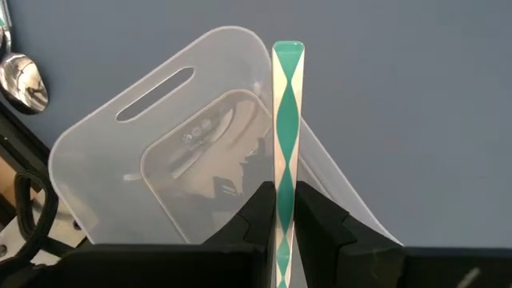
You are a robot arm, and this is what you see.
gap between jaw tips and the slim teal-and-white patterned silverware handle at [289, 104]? Roughly 1.7 in.
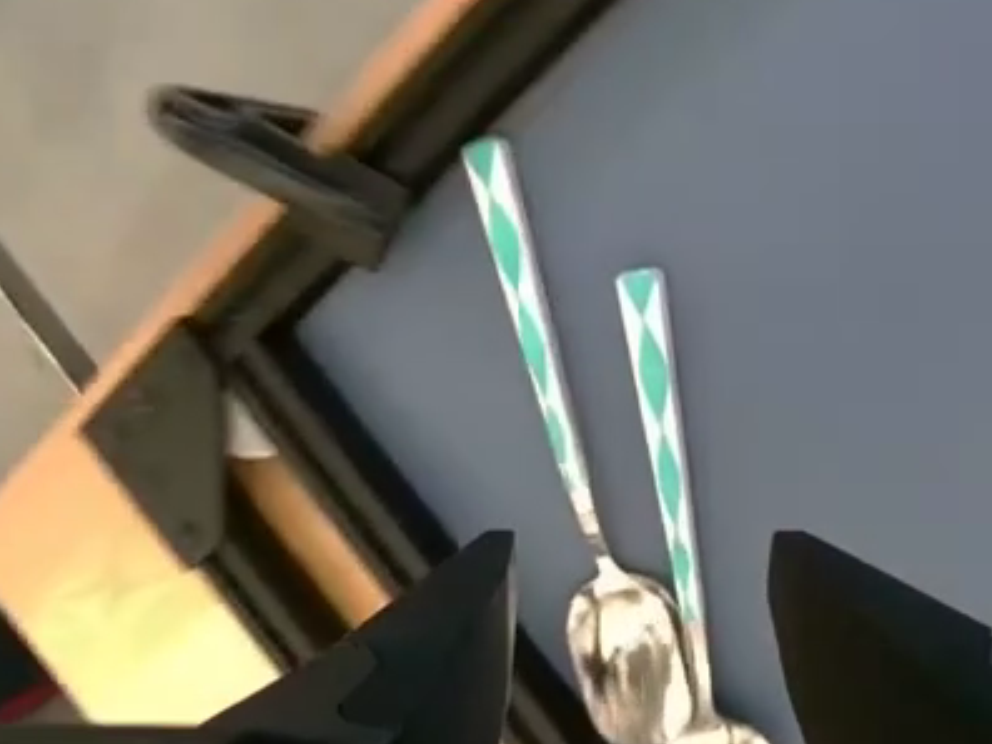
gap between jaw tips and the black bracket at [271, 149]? Roughly 6.5 in.
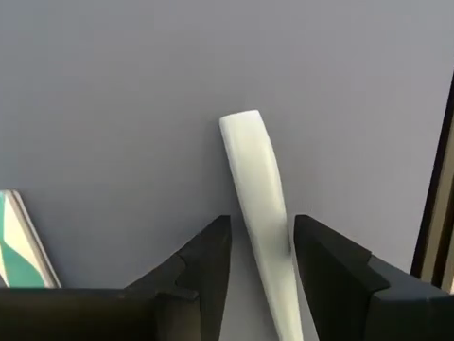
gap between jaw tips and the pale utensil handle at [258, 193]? Roughly 0.6 in.
